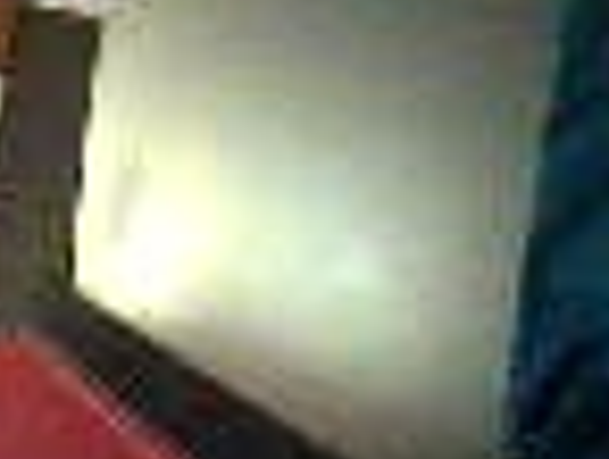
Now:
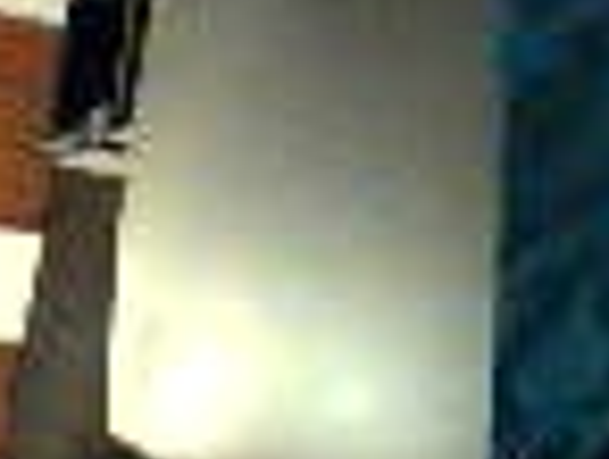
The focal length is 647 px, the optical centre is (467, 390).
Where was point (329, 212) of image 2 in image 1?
[344, 66]
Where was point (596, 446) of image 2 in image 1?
out of view
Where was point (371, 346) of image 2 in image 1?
[382, 218]
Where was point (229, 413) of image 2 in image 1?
[211, 278]
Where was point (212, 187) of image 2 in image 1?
[205, 42]
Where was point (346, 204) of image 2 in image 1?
[364, 58]
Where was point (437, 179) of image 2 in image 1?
[477, 40]
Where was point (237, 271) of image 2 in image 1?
[230, 124]
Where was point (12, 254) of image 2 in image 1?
out of view
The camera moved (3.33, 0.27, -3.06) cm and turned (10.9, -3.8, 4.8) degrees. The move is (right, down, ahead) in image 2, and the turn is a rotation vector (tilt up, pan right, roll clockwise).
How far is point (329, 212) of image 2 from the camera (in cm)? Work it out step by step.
In image 1: (344, 66)
Lens distortion: too large to triangulate
Estimated depth: about 45.6 cm
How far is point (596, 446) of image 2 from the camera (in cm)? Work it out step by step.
In image 1: out of view, so can't triangulate
Estimated depth: about 31.8 cm
